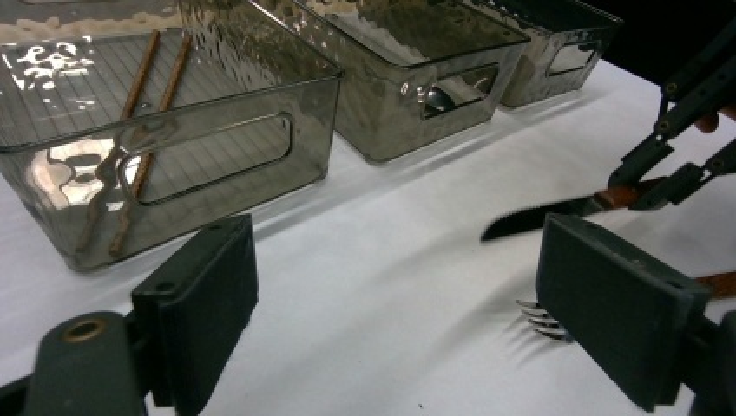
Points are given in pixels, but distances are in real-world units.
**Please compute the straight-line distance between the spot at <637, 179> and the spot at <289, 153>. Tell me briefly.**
Roughly 8.5 inches in a straight line.

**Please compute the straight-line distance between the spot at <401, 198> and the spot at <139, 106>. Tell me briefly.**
Roughly 7.9 inches in a straight line.

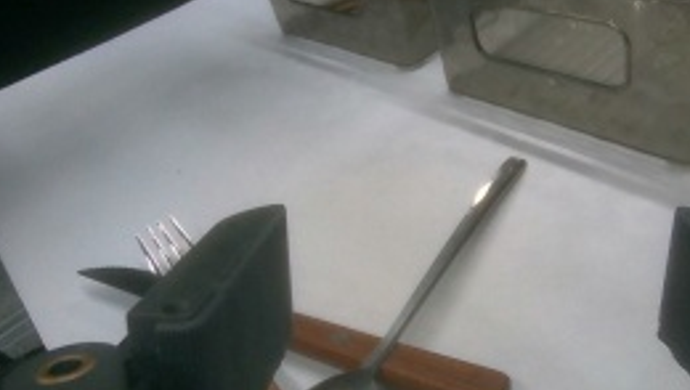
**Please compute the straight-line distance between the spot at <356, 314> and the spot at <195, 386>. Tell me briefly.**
Roughly 6.4 inches in a straight line.

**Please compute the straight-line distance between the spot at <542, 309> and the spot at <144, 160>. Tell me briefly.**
Roughly 10.3 inches in a straight line.

